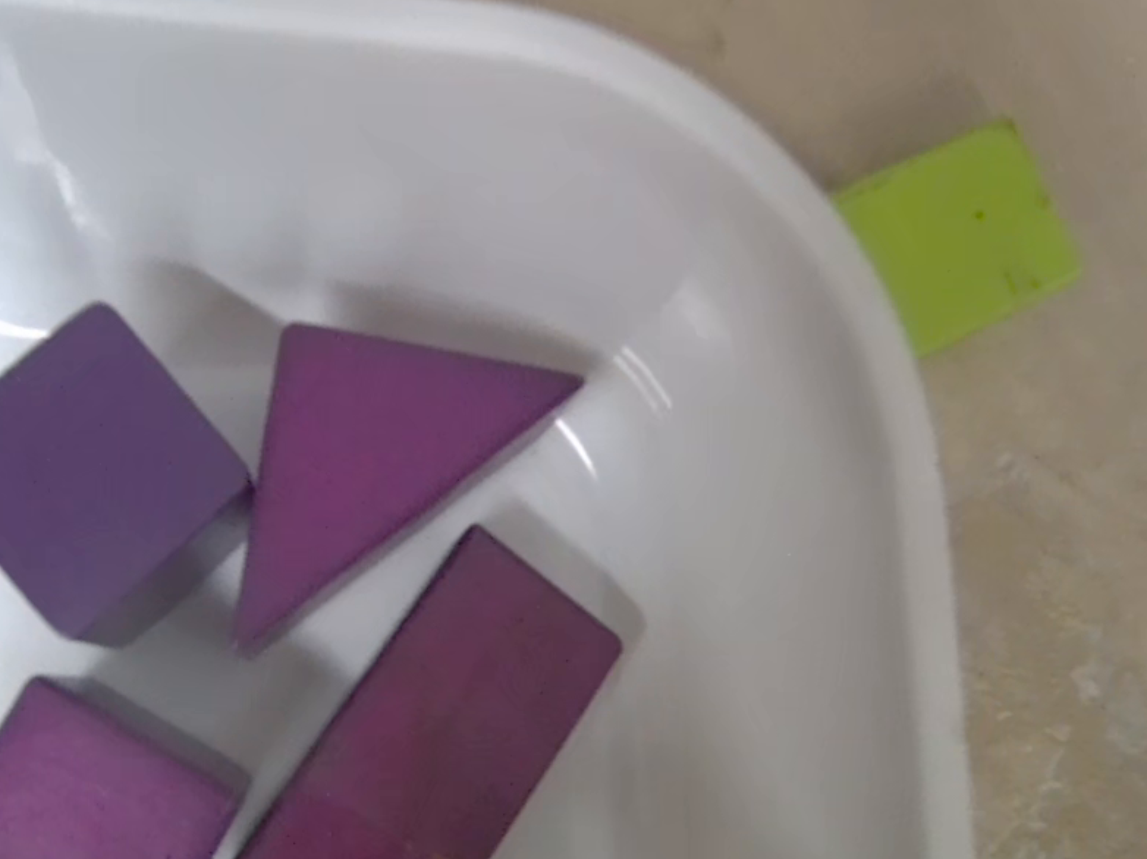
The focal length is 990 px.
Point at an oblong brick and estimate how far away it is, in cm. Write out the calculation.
Position in the image: (427, 754)
Opposite edges: (340, 706), (511, 825)
Size in pixels = sqrt((511 - 340)^2 + (825 - 706)^2) = 208 px
Physical size: about 2.9 cm
Distance from the camera = focal length * physical size / size in pixels = 990 * 2.9 / 208 = 13.8 cm
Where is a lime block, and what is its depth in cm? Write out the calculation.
Position in the image: (954, 241)
Opposite edges: (921, 154), (1006, 318)
Size in pixels = sqrt((1006 - 921)^2 + (318 - 154)^2) = 185 px
Physical size: about 3.0 cm
Distance from the camera = focal length * physical size / size in pixels = 990 * 3.0 / 185 = 16.1 cm
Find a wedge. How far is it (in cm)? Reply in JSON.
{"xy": [385, 449], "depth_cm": 13.2}
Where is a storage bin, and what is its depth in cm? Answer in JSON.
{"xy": [918, 507], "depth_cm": 10.4}
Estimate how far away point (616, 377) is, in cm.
14.7
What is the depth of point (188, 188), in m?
0.13
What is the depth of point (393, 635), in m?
0.14
